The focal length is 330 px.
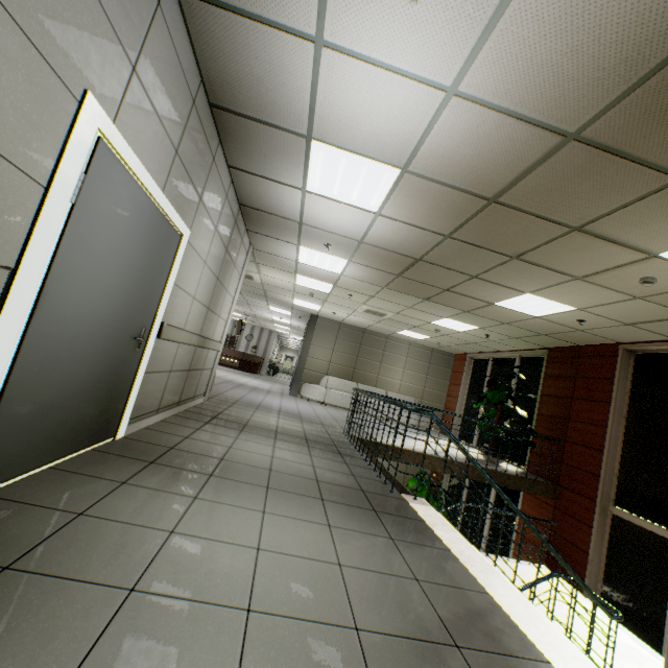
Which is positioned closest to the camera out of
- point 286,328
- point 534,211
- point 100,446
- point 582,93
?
point 582,93

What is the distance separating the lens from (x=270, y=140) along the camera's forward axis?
349 cm

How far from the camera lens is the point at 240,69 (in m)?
2.71

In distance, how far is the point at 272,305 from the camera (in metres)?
13.6

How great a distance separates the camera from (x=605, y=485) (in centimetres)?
661

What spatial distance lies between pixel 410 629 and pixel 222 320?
560cm

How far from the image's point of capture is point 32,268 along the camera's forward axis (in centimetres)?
169

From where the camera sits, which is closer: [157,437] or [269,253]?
[157,437]

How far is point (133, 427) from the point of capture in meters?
3.48

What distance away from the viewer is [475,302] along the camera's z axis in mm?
6863

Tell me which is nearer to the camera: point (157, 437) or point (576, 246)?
point (157, 437)

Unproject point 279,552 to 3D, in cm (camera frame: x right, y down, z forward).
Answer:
(-32, 130, 198)

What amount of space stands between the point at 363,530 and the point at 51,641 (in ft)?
6.36

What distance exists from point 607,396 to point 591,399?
388mm

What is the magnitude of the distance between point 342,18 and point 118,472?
348 centimetres

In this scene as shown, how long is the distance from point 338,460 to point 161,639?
348 cm

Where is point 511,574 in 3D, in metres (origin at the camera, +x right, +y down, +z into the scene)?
(3.48, 4.70, 6.53)

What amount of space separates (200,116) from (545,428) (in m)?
9.48

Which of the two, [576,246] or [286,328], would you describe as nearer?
[576,246]

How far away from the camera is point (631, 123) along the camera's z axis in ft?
7.63

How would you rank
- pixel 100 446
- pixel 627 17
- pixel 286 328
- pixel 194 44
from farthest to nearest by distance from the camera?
pixel 286 328 > pixel 100 446 > pixel 194 44 > pixel 627 17

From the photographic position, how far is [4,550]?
145 centimetres

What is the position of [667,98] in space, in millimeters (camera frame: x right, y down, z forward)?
(2102, -1484, 2105)
